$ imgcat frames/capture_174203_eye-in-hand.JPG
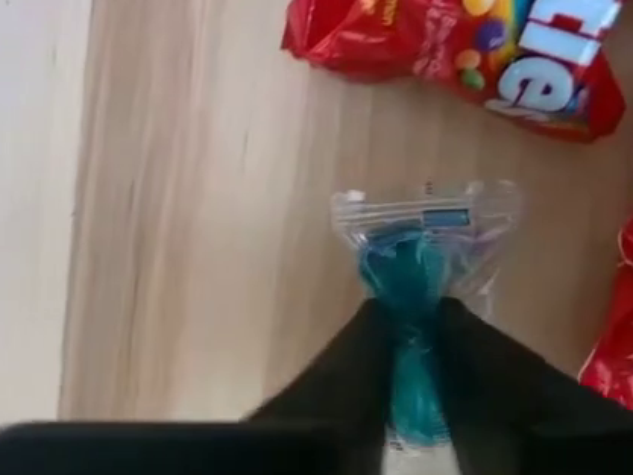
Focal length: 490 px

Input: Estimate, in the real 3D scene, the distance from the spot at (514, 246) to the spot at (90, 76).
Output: 9.2cm
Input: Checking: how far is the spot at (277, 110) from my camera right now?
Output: 9.9cm
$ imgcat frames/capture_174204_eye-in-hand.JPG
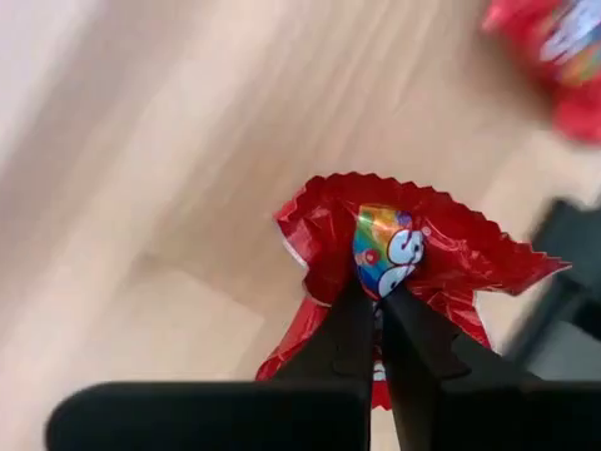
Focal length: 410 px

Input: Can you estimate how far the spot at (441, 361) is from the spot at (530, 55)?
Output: 11.2cm
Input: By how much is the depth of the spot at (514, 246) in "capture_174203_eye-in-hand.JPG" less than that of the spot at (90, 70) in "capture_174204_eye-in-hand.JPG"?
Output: 2.4cm
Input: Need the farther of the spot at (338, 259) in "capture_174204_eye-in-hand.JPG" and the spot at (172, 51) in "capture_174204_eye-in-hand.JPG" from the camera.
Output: the spot at (172, 51) in "capture_174204_eye-in-hand.JPG"
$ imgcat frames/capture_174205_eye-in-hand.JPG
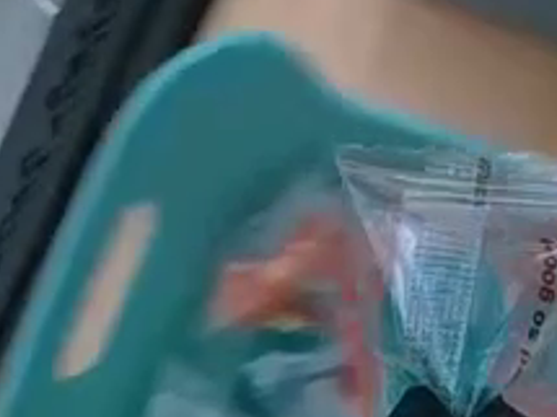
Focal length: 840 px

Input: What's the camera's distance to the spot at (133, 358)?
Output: 22.6cm
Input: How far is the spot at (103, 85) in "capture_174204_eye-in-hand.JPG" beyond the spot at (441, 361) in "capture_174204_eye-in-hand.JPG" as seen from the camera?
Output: 6.1cm
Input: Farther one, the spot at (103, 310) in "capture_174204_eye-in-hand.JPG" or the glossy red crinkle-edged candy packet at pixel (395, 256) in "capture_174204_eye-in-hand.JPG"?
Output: the spot at (103, 310) in "capture_174204_eye-in-hand.JPG"
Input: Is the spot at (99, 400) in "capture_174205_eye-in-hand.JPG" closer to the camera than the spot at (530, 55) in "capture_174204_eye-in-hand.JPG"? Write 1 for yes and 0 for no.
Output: 0
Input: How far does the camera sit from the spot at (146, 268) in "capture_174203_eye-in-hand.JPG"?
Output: 10.8cm
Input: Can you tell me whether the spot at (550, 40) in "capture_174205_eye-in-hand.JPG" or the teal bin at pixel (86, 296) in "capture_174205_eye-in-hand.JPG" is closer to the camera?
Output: the teal bin at pixel (86, 296) in "capture_174205_eye-in-hand.JPG"
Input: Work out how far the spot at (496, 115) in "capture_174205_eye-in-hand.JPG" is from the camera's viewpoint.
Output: 25.8cm
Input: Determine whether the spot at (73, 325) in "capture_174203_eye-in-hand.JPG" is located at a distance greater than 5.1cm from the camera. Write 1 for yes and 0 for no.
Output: 1
